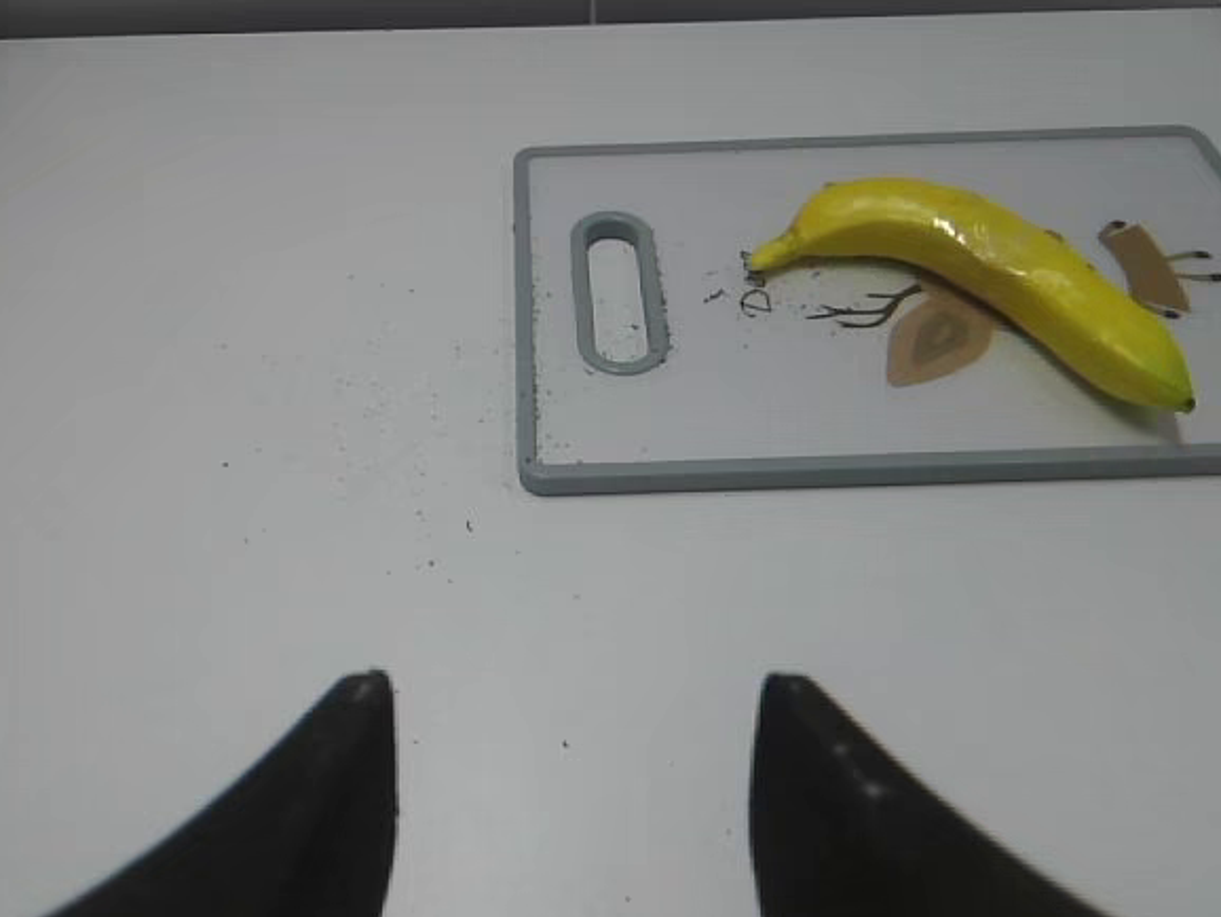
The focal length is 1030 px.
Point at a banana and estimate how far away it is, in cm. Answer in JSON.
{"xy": [945, 231], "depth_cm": 44.9}
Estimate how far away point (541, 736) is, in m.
0.350
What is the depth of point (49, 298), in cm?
50.3
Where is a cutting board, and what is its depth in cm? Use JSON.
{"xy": [757, 391], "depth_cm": 43.9}
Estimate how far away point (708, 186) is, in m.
0.528
